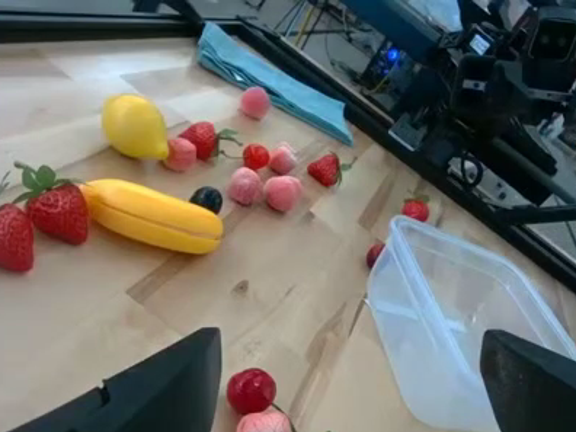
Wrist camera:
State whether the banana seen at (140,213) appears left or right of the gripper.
Left.
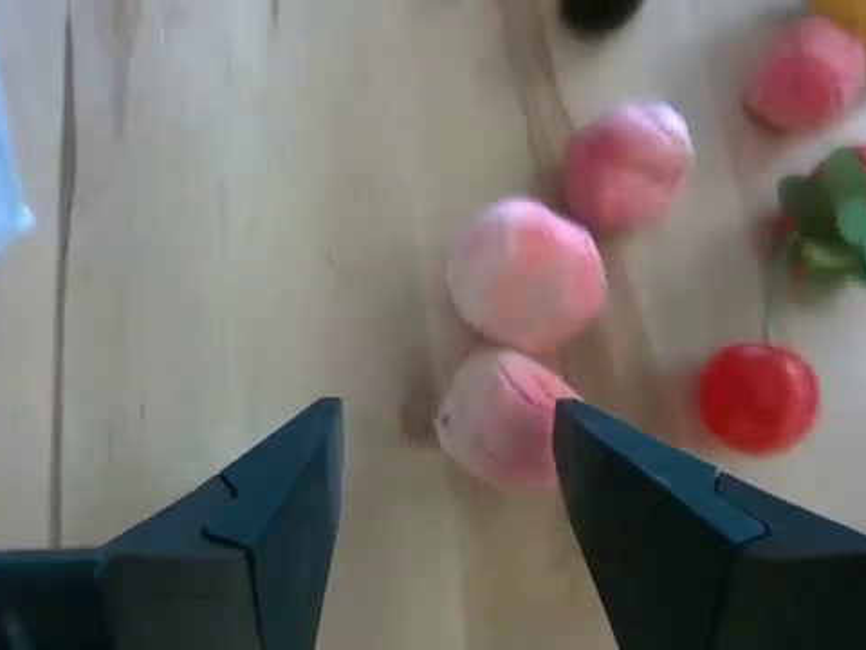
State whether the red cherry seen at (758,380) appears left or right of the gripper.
Right.
